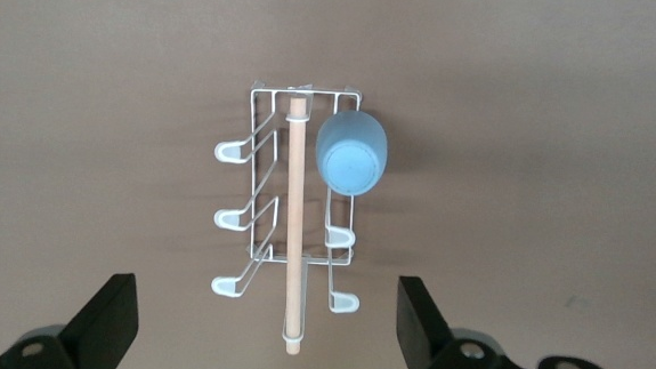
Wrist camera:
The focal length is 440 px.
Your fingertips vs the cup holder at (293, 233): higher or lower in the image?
Lower

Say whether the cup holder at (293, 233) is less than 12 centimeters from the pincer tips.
Nope

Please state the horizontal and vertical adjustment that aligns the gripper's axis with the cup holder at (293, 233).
0.9 centimeters to the right and 4.7 centimeters down

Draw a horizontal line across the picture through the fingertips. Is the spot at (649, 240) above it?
Yep

